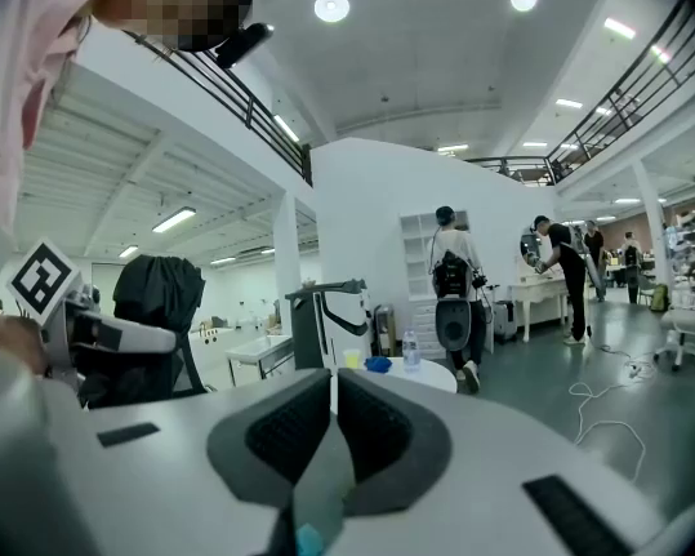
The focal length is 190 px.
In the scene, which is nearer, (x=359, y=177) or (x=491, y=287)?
(x=491, y=287)

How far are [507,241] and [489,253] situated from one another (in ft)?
1.237

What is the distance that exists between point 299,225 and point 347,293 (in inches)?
132.47

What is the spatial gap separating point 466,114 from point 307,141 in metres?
5.288

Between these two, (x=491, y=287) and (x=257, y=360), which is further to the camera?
(x=491, y=287)

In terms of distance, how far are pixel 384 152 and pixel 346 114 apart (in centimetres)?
343.1

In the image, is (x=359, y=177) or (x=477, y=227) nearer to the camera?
(x=477, y=227)

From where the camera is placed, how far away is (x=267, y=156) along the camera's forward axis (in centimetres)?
203.0

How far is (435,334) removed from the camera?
224.5cm

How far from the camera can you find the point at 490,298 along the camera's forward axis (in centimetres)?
256.6

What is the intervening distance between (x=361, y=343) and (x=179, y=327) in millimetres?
1662

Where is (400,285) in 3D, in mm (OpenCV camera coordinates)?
(790, 116, 2879)

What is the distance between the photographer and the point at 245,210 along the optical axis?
3.032 m

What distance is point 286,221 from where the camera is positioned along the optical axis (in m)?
2.335

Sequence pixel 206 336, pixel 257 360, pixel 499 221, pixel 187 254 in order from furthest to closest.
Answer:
pixel 187 254, pixel 206 336, pixel 499 221, pixel 257 360

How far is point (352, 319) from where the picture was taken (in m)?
1.689

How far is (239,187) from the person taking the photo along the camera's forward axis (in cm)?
245.8

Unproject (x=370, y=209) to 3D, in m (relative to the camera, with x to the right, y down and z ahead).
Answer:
(0.379, -1.086, 3.004)

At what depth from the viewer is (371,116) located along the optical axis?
5.041 metres

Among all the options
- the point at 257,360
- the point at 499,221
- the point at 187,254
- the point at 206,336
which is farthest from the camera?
the point at 187,254

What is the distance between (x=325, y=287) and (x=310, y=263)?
155.89 inches

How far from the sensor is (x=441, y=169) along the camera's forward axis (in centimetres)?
274.8

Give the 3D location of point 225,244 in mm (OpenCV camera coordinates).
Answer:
(-3457, -948, 4856)
